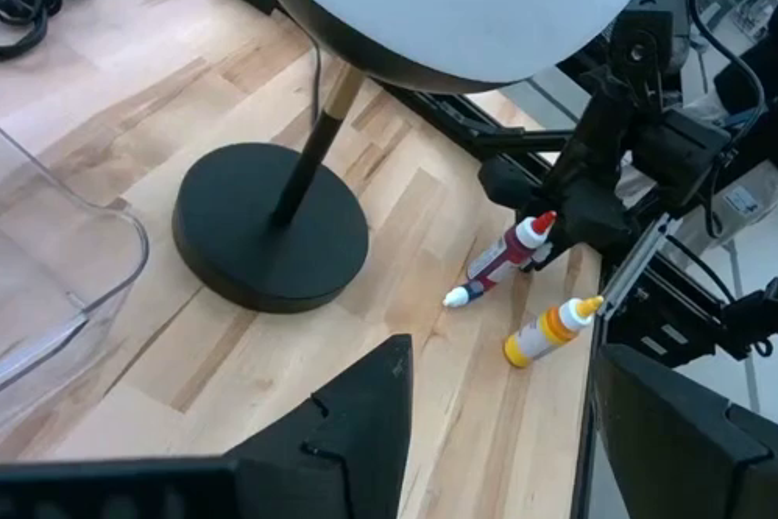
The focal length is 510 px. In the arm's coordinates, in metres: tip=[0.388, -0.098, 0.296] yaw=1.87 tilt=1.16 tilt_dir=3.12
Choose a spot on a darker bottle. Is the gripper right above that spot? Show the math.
Darker bottle: at (471, 287)
Going straight down, the gripper lands: below the picture
Gap right in the picture ≈ 0.172 m
Gap up in the picture ≈ 0.255 m
Picture right, in the arm's axes = (cos(yaw), sin(yaw)) = (cos(1.87), sin(1.87)) = (-0.295, 0.956)
Picture up, in the arm's axes = (-sin(yaw), cos(yaw)) = (-0.956, -0.295)
Move = gap right * picture right + gap up * picture up = 0.172 * (-0.295, 0.956) + 0.255 * (-0.956, -0.295) = (-0.295, 0.089) m
Target = tip + move = (0.388, -0.098) + (-0.295, 0.089) = (0.093, -0.009) m
Distance to move = sqrt((-0.295)^2 + 0.089^2) = 0.308 m
Lined up (within 0.02 m)? 0.308 >= 0.02, so no
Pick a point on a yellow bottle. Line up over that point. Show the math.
Yellow bottle: at (552, 328)
Going straight down, the gripper lands: below the picture
Gap right in the picture ≈ 0.225 m
Gap up in the picture ≈ 0.201 m
Picture right, in the arm's axes = (cos(yaw), sin(yaw)) = (cos(1.87), sin(1.87)) = (-0.295, 0.956)
Picture up, in the arm's axes = (-sin(yaw), cos(yaw)) = (-0.956, -0.295)
Move = gap right * picture right + gap up * picture up = 0.225 * (-0.295, 0.956) + 0.201 * (-0.956, -0.295) = (-0.259, 0.156) m
Target = tip + move = (0.388, -0.098) + (-0.259, 0.156) = (0.129, 0.058) m
Distance to move = sqrt((-0.259)^2 + 0.156^2) = 0.302 m
Already lined up (within 0.02 m)? 0.302 >= 0.02, so no
